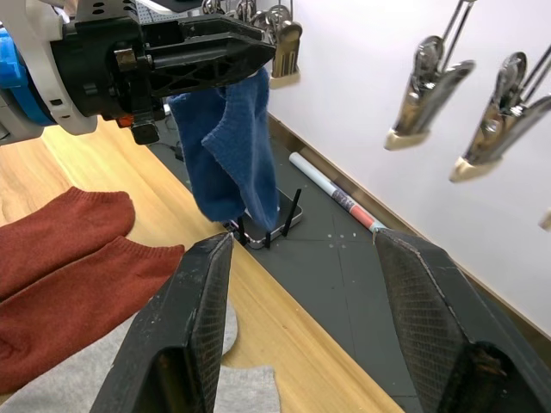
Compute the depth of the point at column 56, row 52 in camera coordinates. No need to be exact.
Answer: approximately 157 mm
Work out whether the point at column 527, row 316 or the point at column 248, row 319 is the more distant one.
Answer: the point at column 527, row 316
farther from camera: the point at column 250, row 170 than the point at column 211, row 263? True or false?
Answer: true
